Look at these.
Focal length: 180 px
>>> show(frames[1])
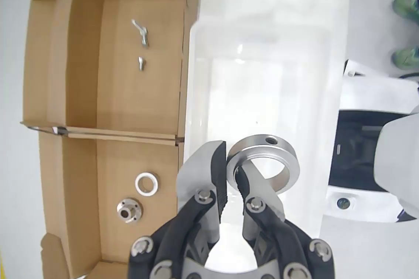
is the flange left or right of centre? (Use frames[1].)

Left

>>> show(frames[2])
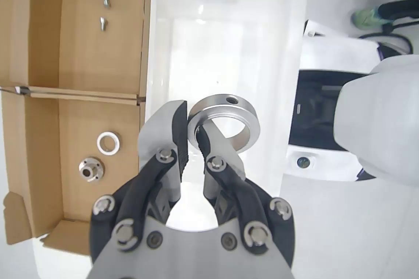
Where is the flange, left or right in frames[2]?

Left

